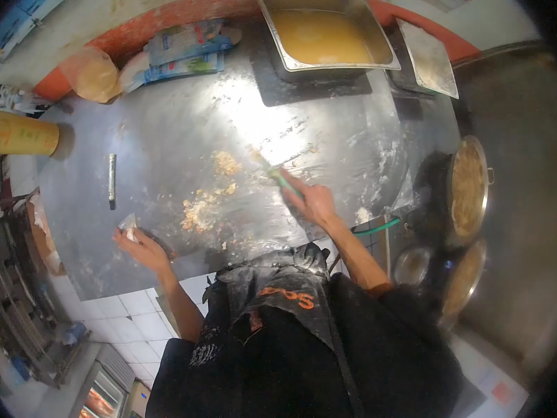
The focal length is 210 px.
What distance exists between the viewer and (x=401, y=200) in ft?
2.045

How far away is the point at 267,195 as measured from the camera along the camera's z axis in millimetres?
527

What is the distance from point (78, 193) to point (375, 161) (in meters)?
0.902

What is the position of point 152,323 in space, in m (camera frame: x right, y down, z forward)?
(-1.103, 1.015, 1.439)

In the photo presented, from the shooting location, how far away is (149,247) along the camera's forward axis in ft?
1.455

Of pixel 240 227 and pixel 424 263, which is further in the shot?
pixel 424 263

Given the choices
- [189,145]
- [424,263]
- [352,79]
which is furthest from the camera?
[424,263]

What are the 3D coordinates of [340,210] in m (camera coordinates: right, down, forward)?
(0.174, 0.005, 0.577)

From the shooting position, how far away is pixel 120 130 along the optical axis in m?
0.421

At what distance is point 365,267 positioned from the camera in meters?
0.396

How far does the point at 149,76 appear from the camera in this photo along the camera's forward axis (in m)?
0.383

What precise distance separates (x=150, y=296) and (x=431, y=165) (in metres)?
2.084

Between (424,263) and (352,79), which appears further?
(424,263)

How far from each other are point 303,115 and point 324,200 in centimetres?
23.3

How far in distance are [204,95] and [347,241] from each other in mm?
484

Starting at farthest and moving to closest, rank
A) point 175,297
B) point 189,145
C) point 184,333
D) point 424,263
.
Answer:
point 424,263 → point 189,145 → point 175,297 → point 184,333

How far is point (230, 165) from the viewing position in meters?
0.491

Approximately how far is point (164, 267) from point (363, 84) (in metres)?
0.769

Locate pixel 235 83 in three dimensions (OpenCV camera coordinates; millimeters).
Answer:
(-105, -321, 468)

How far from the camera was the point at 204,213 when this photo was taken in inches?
19.51

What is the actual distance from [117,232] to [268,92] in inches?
21.21

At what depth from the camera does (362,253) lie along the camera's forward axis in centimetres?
40.8
